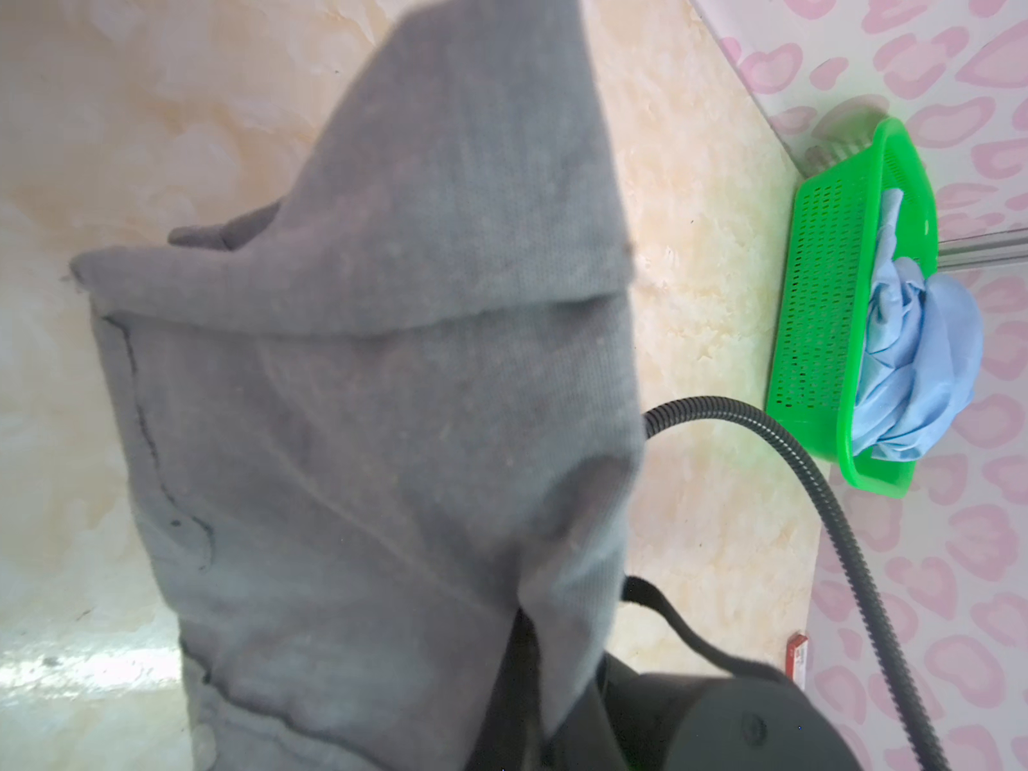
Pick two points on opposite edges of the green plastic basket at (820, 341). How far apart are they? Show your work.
Real span ≈ 32.2 cm
Opposite edges: (837, 461), (873, 134)
Span in the image = sqrt((873 - 837)^2 + (461 - 134)^2) = 329 px
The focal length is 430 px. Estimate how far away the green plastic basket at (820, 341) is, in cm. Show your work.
Distance from the camera = focal length * real span / span in the image = 430 * 32.2 / 329 = 42.1 cm
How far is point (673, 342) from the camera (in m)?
0.40
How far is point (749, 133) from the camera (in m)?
0.47
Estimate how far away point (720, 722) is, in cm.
10.2
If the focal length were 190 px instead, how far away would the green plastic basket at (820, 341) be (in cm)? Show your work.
Distance from the camera = focal length * real span / span in the image = 190 * 32.2 / 329 = 18.6 cm
